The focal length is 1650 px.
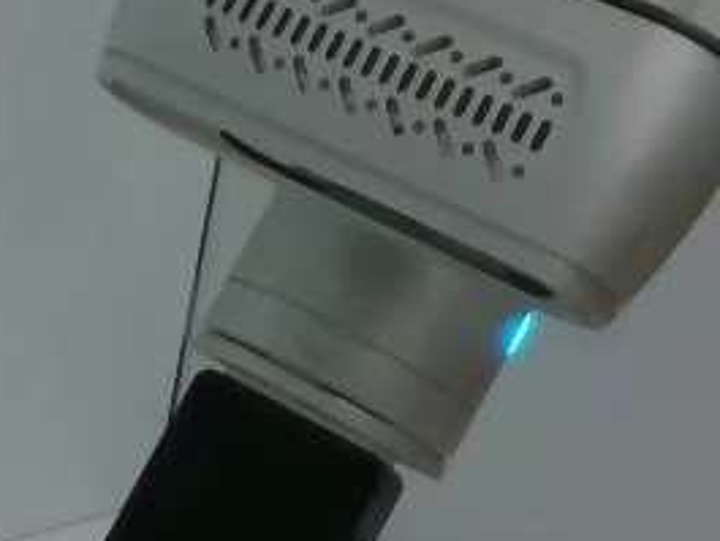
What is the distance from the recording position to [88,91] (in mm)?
850

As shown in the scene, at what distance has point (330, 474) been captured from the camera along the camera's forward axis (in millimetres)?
285

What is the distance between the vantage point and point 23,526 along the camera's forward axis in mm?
886

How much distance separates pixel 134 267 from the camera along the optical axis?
0.943 meters

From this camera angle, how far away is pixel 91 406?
93.0cm

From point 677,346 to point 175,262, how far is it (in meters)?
0.293

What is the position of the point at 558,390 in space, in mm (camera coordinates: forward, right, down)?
(960, 112, 68)

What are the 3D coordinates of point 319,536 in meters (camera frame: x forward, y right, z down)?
(0.286, -0.007, 0.046)

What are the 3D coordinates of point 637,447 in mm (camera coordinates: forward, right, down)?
(951, 154, 99)

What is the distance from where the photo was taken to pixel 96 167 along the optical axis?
34.49 inches

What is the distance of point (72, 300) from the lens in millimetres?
883

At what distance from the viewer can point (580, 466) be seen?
0.959 metres

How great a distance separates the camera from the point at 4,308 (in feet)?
2.689
